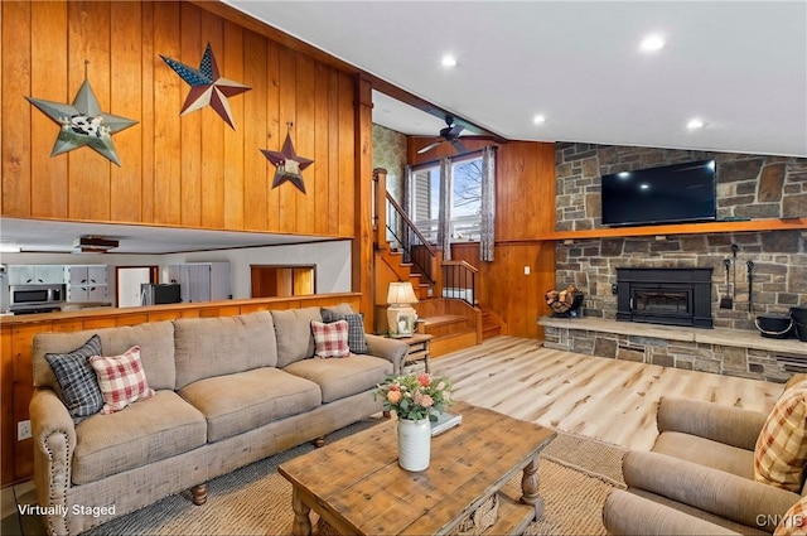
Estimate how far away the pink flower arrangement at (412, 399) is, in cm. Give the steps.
Opposite edges: (376, 400), (449, 386)
Physical size ≈ 34.7 cm
Size in pixels = √((449 - 376)² + (400 - 386)²) = 74 px
Focal length ≈ 390 px
Distance from the camera = focal length × physical size / size in pixels = 390 × 34.7 / 74 = 182.9 cm
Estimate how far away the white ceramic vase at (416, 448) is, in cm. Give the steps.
Opposite edges: (414, 420), (414, 472)
Physical size ≈ 23.8 cm
Size in pixels = 472 - 420 = 52 px
Distance from the camera = focal length × physical size / size in pixels = 390 × 23.8 / 52 = 178.5 cm
